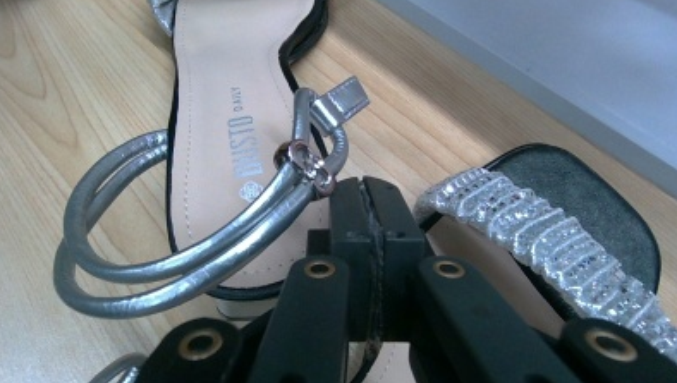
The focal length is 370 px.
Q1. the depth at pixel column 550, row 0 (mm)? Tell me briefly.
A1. The camera is separated from pixel column 550, row 0 by 219 millimetres.

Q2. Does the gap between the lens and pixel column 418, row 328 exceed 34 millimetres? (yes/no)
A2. yes

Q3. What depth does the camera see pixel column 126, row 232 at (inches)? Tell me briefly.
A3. Relative to the camera, pixel column 126, row 232 sits at a depth of 6.2 inches.

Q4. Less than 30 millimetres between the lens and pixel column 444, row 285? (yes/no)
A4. no

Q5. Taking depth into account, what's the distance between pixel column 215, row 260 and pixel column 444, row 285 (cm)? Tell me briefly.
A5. The straight-line distance between pixel column 215, row 260 and pixel column 444, row 285 is 4.8 centimetres.

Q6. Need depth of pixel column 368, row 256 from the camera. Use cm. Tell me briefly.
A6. The distance between the lens and pixel column 368, row 256 is 7.9 centimetres.

